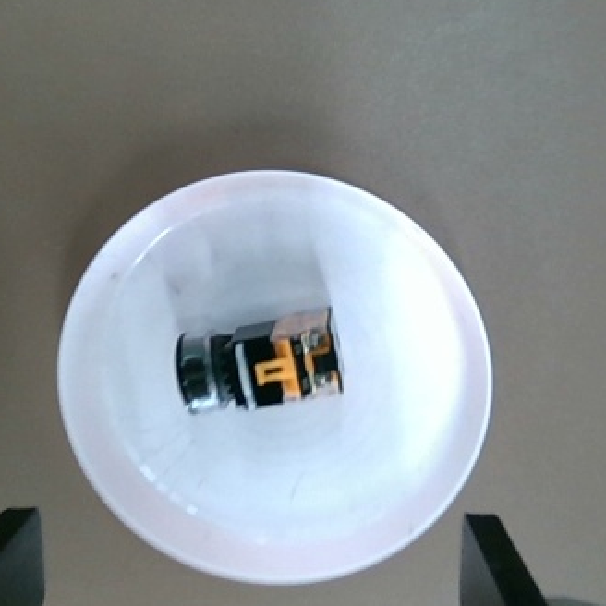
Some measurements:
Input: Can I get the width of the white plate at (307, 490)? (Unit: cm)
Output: roughly 19cm
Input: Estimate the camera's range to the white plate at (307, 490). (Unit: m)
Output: The depth is 0.33m.
